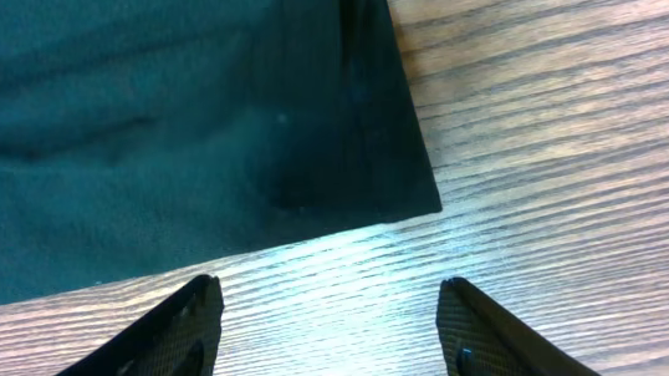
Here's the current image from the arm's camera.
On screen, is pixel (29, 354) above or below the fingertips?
In the frame, pixel (29, 354) is below the fingertips.

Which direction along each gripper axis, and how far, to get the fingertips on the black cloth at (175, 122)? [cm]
The fingertips need to go 5.4 centimeters left, 2.1 centimeters up and 6.1 centimeters forward.

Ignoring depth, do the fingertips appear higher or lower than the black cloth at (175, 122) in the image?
In the image, the fingertips appear lower than the black cloth at (175, 122).

